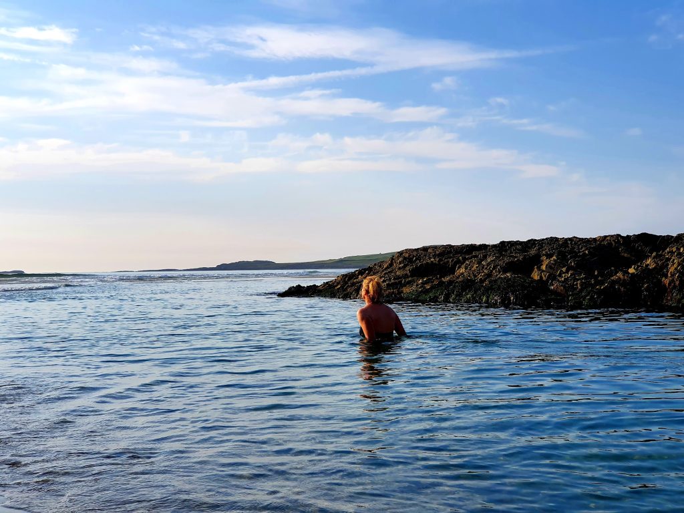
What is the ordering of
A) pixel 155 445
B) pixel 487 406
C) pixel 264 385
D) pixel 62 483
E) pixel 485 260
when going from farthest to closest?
pixel 485 260 > pixel 264 385 > pixel 487 406 > pixel 155 445 > pixel 62 483

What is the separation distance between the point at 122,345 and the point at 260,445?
34.0ft

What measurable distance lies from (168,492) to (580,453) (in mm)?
3968

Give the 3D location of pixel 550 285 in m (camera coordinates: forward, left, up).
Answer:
(26.14, -8.88, -1.24)

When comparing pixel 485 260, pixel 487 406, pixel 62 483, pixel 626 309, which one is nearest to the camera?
pixel 62 483

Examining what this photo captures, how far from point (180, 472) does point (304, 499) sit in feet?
4.77

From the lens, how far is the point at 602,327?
1686 cm

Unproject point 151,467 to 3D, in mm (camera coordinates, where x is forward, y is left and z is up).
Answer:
(6059, 1874, -2078)

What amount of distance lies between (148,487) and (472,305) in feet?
71.5

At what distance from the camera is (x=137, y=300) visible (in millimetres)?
36906

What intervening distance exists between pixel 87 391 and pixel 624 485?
8.04 m

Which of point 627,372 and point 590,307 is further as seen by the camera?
point 590,307

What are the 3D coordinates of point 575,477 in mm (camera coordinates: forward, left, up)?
(5477, -2081, -1974)

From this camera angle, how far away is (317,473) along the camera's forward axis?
5.73 m

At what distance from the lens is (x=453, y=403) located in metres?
8.39

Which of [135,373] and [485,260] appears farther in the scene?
[485,260]

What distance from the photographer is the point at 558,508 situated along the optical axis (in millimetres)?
4836

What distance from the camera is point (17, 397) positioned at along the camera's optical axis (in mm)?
9555

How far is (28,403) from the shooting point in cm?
906

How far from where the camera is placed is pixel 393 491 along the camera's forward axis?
523 cm

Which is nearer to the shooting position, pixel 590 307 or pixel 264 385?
pixel 264 385

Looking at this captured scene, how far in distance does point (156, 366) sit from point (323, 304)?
17682 millimetres

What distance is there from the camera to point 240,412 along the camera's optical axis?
8234mm
